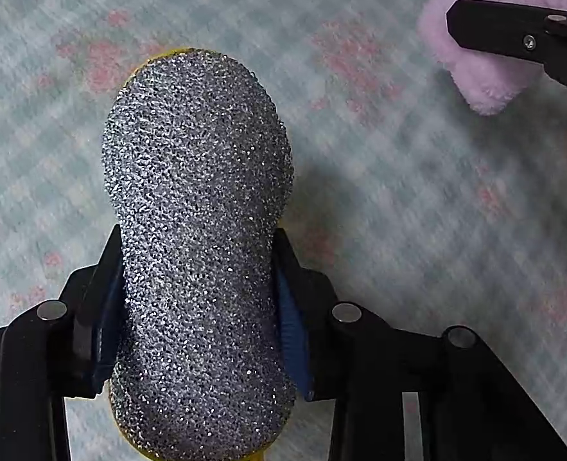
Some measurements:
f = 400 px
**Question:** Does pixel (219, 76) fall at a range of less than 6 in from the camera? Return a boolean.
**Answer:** True

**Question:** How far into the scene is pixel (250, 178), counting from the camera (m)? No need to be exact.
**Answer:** 0.10 m

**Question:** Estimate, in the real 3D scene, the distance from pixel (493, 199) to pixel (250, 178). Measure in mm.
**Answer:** 146 mm

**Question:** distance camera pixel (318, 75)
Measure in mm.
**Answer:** 172 mm

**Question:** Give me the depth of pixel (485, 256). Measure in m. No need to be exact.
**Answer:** 0.18 m

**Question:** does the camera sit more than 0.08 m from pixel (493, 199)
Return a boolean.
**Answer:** True

